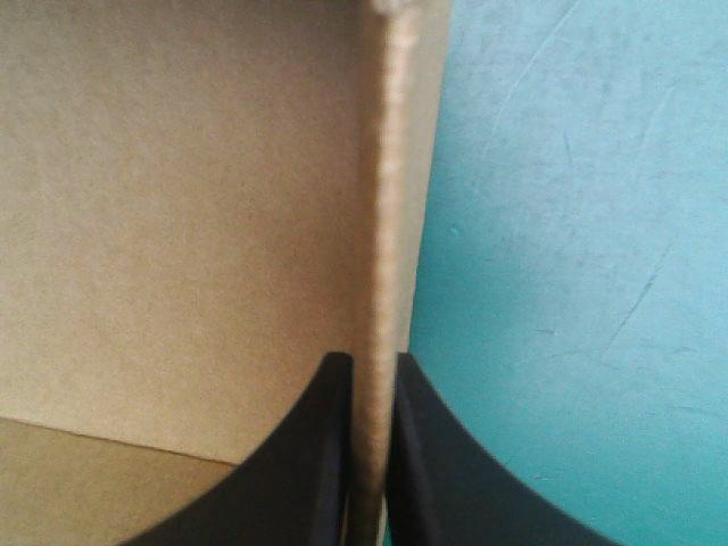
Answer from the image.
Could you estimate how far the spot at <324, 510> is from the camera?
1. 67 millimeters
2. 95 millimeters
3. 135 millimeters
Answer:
1.
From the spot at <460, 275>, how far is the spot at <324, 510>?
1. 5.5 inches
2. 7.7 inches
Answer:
1.
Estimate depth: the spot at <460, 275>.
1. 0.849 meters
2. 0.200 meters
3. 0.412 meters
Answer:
2.
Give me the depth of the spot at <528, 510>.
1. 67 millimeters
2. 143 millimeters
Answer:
1.
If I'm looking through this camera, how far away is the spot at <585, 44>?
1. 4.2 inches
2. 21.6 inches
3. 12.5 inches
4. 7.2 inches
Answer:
4.
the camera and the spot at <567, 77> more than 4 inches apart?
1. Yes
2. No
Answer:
1.
